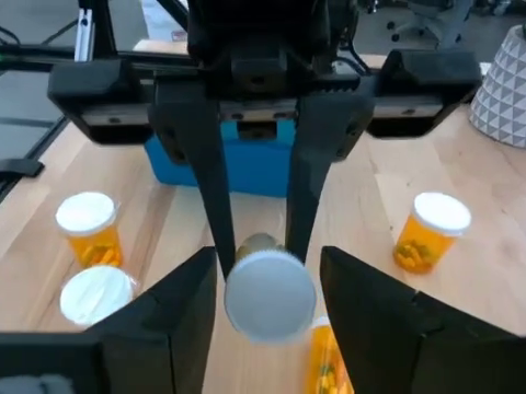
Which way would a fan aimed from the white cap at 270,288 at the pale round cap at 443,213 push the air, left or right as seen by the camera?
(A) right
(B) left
(A) right
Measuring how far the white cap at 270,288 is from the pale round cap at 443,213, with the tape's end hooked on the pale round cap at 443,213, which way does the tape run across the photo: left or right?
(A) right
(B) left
(B) left
